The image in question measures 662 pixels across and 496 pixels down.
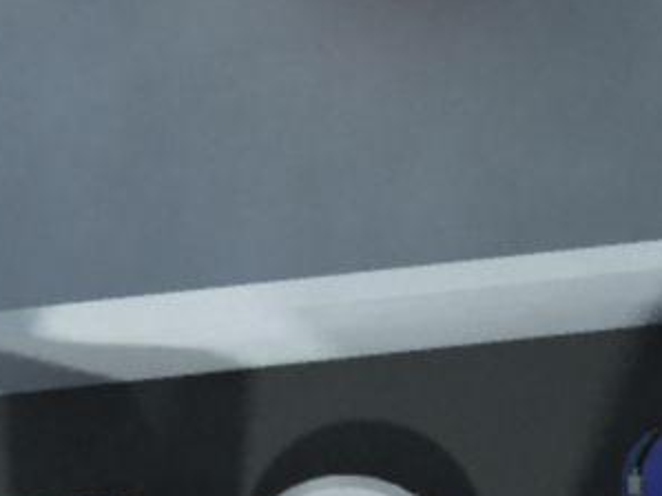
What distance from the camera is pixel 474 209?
0.551 m

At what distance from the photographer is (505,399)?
1.782 feet

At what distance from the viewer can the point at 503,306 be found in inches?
16.96

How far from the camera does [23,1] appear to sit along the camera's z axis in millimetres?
579

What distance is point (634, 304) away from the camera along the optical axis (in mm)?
462

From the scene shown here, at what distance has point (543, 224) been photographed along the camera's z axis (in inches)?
21.57

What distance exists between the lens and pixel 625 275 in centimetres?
38.5
